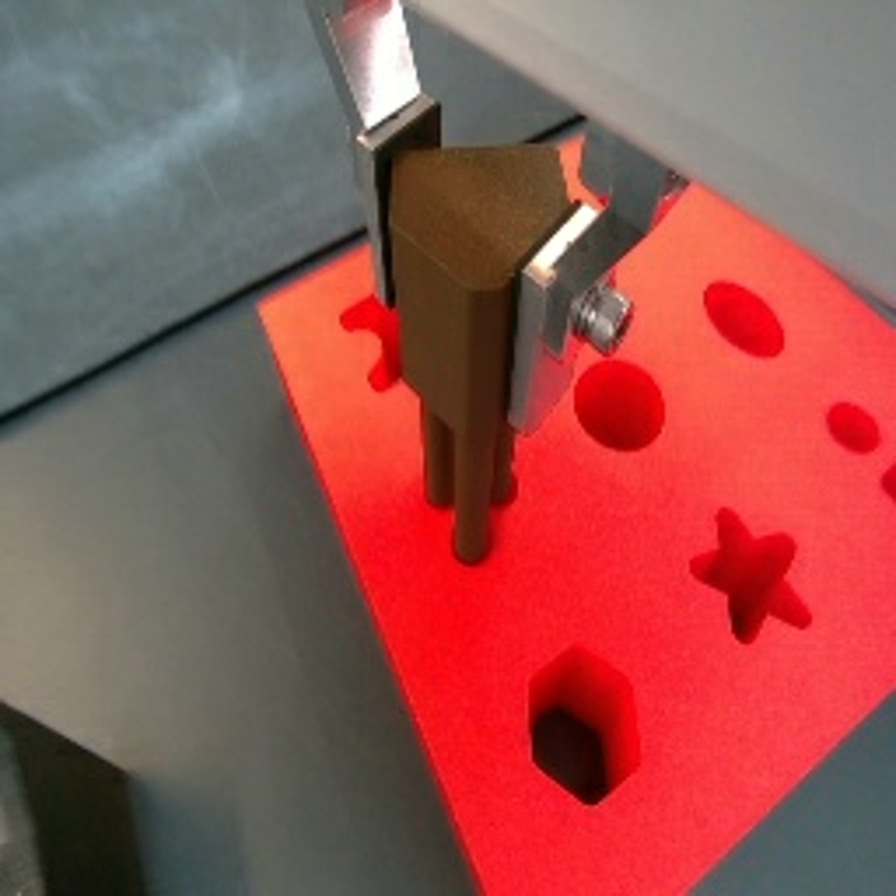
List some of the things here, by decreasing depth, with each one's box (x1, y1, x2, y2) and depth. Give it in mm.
- red shape sorter board: [262, 186, 896, 896]; 180 mm
- dark block: [0, 704, 144, 896]; 172 mm
- dark block: [392, 147, 570, 438]; 116 mm

